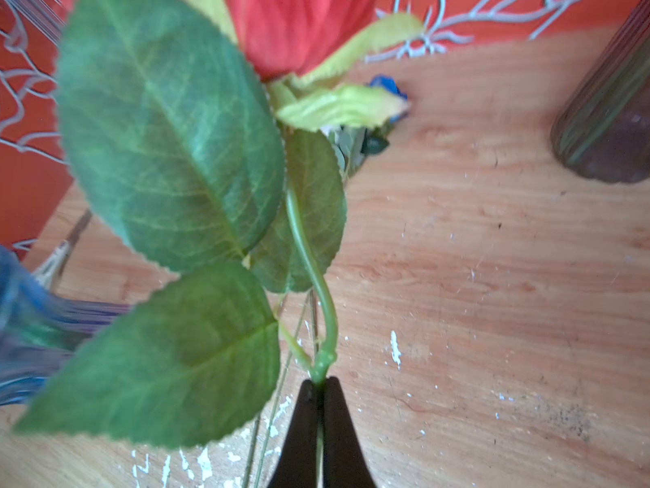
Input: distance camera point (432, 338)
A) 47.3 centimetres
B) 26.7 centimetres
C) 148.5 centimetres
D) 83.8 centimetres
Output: B
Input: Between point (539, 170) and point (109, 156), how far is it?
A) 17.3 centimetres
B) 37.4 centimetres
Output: B
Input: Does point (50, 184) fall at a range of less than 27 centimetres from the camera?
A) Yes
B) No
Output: B
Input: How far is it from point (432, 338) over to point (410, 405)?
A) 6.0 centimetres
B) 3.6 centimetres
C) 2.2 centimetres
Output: A
